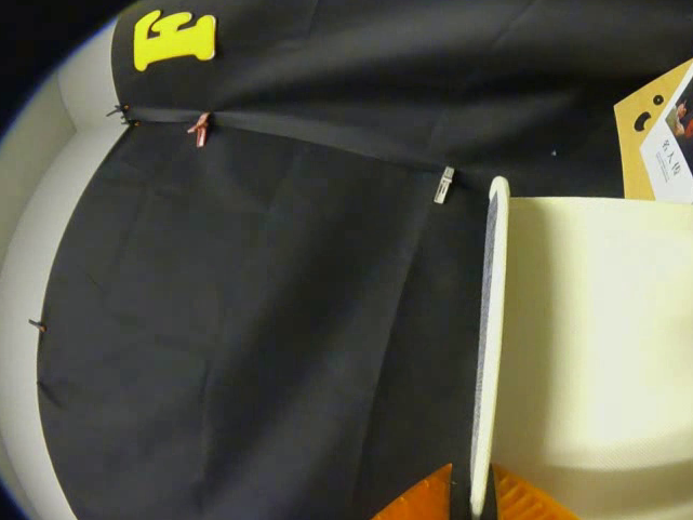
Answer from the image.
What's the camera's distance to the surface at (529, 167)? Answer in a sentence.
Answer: Measured from the camera, the surface at (529, 167) is 79.1 cm away.
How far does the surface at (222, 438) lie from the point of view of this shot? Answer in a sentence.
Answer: The distance from the camera to the surface at (222, 438) is 73.5 cm.
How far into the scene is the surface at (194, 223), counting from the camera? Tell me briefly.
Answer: The scene depth at the surface at (194, 223) is 89.2 cm.
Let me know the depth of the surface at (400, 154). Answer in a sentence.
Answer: Judging by eye, the surface at (400, 154) is 89.2 cm from the camera.
